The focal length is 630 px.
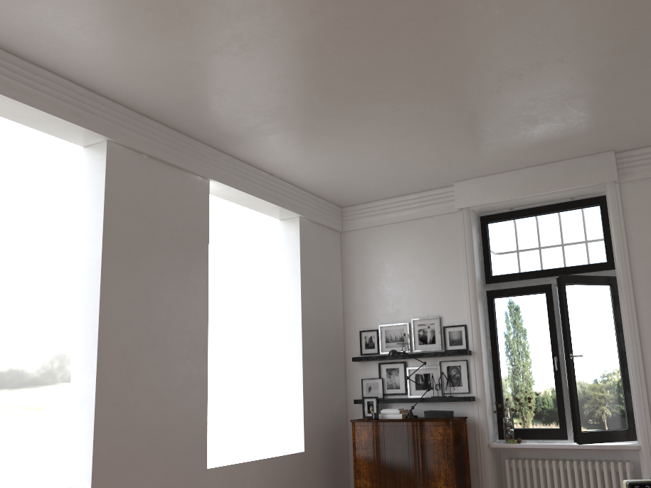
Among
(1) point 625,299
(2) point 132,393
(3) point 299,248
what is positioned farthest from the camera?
(3) point 299,248

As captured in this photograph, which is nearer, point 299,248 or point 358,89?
point 358,89

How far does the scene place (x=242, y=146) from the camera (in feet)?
21.1

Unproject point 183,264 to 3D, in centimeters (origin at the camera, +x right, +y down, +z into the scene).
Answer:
(-132, 19, 589)

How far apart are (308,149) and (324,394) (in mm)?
3016

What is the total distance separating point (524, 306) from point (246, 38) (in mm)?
4662

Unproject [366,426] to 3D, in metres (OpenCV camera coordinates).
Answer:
(0.47, 2.09, 7.18)

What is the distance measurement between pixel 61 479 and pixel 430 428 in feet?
41.7

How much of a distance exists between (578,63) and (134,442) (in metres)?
4.66

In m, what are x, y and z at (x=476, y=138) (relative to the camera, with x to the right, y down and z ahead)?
(1.53, -1.07, 6.40)

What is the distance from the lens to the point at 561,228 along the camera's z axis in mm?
7366

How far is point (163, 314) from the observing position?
219 inches

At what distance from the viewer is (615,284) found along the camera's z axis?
6888 millimetres

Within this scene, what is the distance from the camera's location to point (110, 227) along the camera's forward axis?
5.22 meters

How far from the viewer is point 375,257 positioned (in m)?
8.25

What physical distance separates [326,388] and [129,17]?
4.95m

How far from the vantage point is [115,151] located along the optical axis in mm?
5387

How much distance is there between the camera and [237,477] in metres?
6.09

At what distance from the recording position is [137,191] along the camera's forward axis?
5.53 m

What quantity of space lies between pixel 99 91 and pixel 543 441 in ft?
19.1

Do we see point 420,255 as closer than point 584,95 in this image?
No

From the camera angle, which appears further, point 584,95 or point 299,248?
point 299,248

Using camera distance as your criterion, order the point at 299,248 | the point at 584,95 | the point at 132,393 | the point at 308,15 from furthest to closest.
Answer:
the point at 299,248 → the point at 584,95 → the point at 132,393 → the point at 308,15
